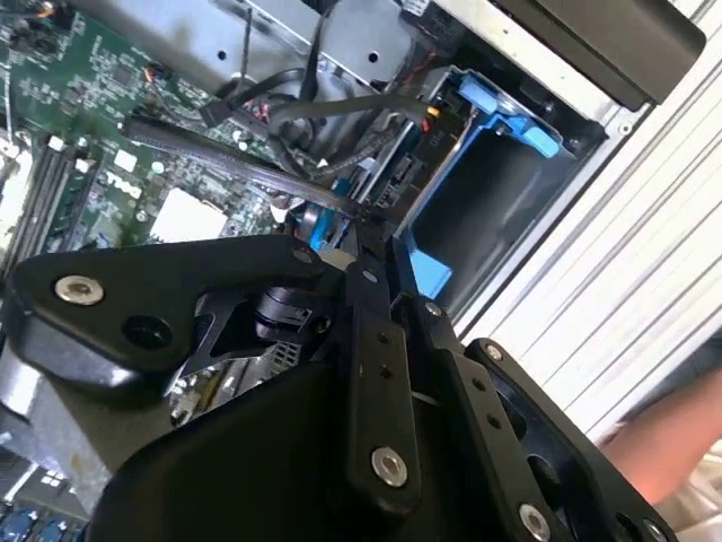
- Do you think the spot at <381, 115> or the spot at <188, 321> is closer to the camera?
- The spot at <188, 321>.
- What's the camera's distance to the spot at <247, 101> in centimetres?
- Approximately 29.8 cm.
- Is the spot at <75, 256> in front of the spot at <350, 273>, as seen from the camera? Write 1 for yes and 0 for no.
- 1
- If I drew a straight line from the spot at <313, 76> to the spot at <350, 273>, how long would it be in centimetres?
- Approximately 15.5 cm.
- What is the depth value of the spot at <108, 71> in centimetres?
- Approximately 30.1 cm.
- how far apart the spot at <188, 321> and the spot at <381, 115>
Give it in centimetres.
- Approximately 18.5 cm.
